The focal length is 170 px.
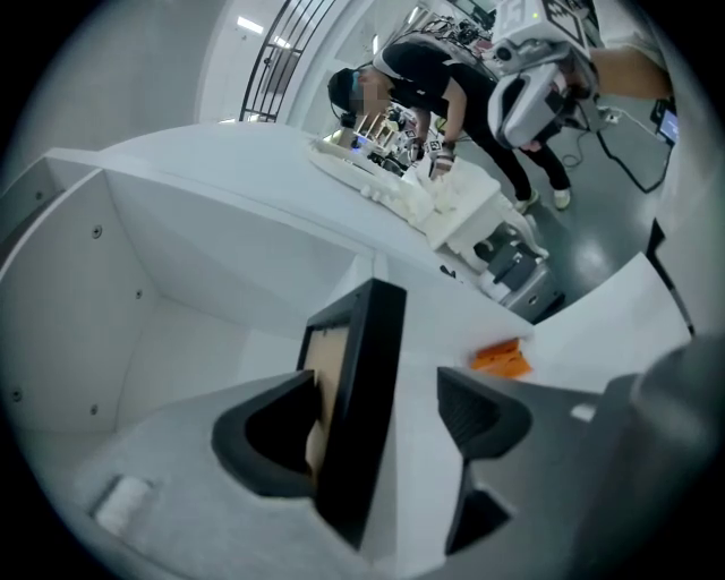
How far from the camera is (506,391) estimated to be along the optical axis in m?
0.066

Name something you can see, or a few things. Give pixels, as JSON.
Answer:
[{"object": "white shelf", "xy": [204, 340]}]

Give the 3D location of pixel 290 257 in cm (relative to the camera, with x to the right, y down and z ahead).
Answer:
(-6.9, -2.7, 14.3)

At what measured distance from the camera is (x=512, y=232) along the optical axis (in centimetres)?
108.6

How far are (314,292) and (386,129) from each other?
6693 millimetres

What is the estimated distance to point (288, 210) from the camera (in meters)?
0.128

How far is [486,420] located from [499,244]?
1.584 metres

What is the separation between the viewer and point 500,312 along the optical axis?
0.271 meters

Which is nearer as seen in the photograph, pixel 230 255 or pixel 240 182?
pixel 230 255

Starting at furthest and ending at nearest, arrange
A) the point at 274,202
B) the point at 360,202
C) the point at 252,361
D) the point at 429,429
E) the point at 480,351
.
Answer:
the point at 360,202 → the point at 480,351 → the point at 429,429 → the point at 252,361 → the point at 274,202

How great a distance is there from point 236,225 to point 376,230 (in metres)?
0.605

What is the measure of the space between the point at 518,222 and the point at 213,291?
117.1cm

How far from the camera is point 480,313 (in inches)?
10.42

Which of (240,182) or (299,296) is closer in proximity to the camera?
(299,296)

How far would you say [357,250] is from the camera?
0.467 feet

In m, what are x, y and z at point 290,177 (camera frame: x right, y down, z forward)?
(-0.322, -0.463, 0.601)

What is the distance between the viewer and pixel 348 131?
4465mm

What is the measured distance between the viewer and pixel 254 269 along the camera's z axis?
0.503 ft
